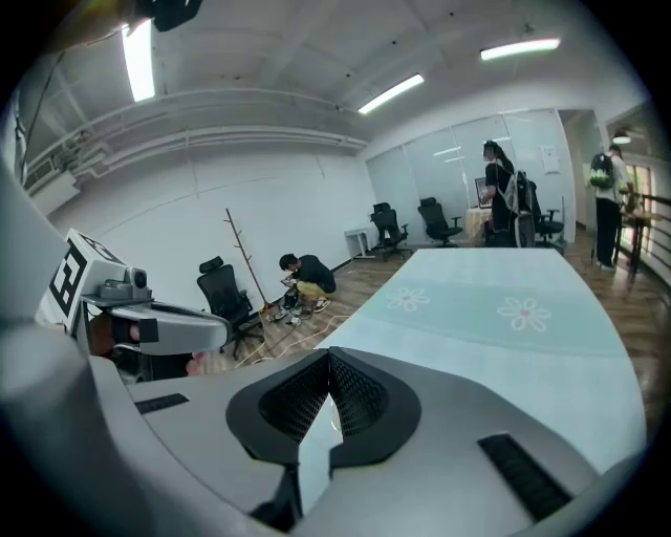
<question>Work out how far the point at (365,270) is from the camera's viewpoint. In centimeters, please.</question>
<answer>roughly 285.2 centimeters</answer>
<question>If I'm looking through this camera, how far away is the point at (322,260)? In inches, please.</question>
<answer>roughly 120.0 inches</answer>
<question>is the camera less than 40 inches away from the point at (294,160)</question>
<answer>no</answer>
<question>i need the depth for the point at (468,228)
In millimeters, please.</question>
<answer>roughly 2011 millimeters</answer>
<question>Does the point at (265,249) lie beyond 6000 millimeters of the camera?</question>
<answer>no</answer>
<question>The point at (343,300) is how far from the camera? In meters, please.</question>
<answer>roughly 2.091 meters</answer>
